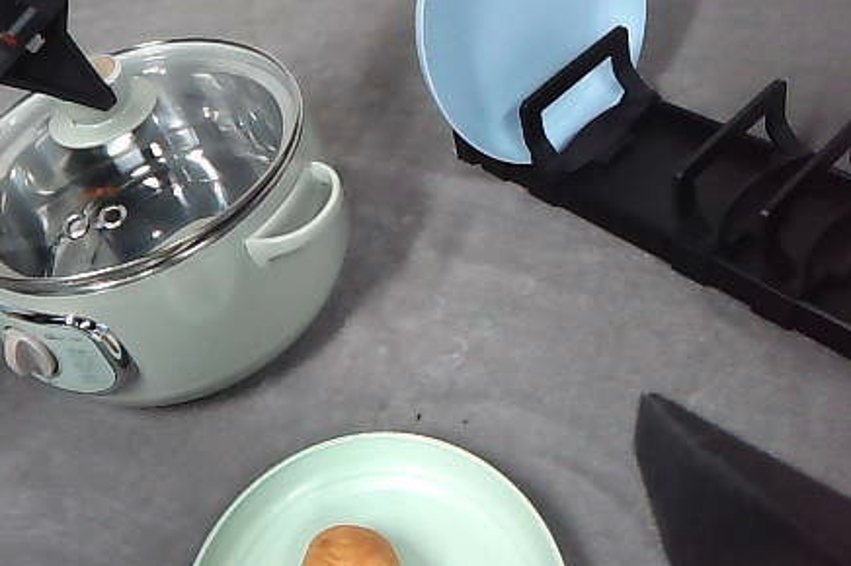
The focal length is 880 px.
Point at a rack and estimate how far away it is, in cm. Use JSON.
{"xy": [689, 172], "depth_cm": 52.2}
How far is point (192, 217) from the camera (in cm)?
63.0
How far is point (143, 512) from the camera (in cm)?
53.8
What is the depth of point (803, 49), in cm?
67.1
